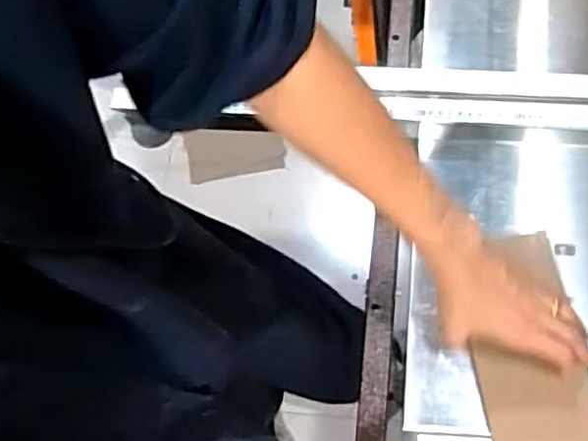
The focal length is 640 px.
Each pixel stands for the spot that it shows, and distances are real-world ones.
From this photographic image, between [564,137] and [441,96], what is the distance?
137 mm

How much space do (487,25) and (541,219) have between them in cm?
23.7

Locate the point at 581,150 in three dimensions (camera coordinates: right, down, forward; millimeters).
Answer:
(299, -73, 627)

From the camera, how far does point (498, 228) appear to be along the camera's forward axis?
621mm

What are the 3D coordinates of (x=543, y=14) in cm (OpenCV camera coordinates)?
(28.5, -23.6, 69.4)

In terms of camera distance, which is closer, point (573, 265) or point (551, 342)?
point (551, 342)

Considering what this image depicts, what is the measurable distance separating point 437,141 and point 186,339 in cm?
33.8

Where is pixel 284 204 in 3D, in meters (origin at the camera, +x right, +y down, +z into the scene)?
(-0.016, -0.036, 1.471)

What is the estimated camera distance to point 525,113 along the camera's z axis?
0.614 metres

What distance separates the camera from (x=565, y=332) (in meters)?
0.507

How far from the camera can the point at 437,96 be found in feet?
2.090

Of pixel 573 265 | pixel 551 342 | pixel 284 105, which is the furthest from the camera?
pixel 573 265

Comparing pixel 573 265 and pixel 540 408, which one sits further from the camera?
pixel 573 265

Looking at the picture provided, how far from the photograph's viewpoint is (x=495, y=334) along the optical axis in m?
0.500

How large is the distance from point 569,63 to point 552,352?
1.148 feet

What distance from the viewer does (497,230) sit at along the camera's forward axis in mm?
621

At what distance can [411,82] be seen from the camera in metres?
0.650

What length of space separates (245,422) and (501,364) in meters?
0.237

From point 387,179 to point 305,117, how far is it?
71 mm

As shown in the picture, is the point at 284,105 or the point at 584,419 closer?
the point at 284,105

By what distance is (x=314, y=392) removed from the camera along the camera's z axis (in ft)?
3.904

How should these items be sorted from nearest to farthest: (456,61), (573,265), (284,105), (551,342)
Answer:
(284,105) → (551,342) → (573,265) → (456,61)

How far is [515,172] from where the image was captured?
2.075 ft
